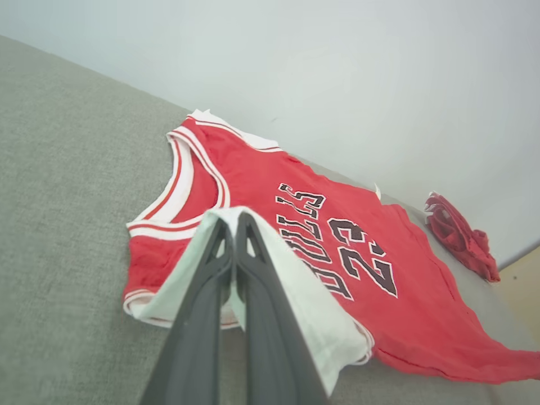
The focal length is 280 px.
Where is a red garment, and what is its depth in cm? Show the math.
Position in the image: (464, 241)
Endpoints: (451, 252), (471, 230)
Size in pixels = √((471 - 451)² + (252 - 230)²) = 30 px
Actual size ≈ 5.2 cm
Depth = focal length · actual size / size in pixels = 280 · 5.2 / 30 = 48.5 cm
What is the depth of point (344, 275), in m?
0.29
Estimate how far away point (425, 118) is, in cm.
67.0
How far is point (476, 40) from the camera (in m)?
0.56
